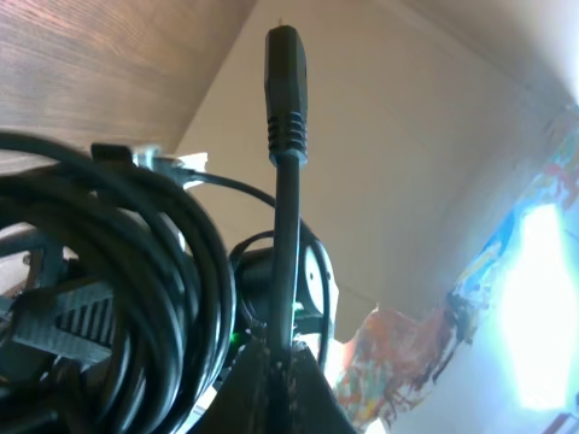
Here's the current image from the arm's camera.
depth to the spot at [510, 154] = 95 cm
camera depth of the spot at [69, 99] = 37 cm
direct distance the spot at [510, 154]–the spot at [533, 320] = 184 cm
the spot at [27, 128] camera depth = 33 cm
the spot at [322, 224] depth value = 98 cm
